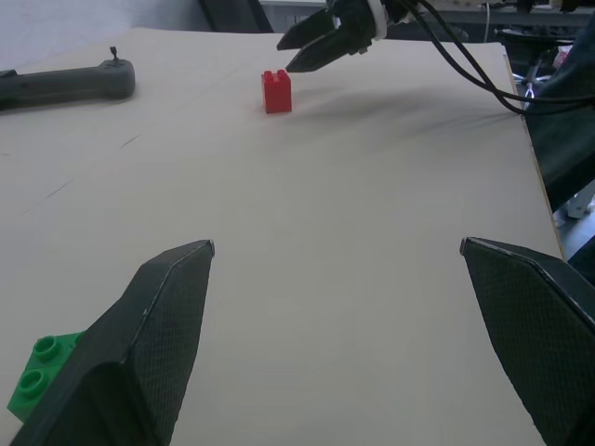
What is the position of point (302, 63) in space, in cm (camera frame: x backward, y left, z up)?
(-40.4, -0.6, 17.8)

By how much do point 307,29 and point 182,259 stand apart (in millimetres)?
422

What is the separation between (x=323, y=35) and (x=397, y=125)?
0.418 feet

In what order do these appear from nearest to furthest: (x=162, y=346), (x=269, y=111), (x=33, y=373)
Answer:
(x=162, y=346) → (x=33, y=373) → (x=269, y=111)

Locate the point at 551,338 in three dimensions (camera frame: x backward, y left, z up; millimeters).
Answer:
(-67, -47, -21)

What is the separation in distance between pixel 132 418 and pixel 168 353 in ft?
0.039

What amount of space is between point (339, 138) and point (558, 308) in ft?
1.060

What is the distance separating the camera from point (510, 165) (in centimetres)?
32.3

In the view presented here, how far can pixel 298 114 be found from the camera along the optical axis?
16.77 inches

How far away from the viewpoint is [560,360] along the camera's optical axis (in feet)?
0.212

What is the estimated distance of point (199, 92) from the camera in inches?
19.94

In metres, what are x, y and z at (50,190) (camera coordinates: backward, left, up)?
(-0.326, 0.222, 0.030)

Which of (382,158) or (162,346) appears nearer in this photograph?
(162,346)

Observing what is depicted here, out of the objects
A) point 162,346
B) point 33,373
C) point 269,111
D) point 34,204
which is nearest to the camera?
point 162,346

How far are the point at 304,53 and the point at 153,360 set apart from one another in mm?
399

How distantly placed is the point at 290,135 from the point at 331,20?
0.477 ft

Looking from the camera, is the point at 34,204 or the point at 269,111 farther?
the point at 269,111

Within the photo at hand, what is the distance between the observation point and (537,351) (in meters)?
0.070

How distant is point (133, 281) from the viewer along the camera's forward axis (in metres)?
0.072

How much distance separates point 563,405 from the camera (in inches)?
2.51

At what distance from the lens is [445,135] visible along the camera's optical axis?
0.369m

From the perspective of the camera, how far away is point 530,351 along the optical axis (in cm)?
7.3

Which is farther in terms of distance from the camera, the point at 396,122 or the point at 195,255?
the point at 396,122
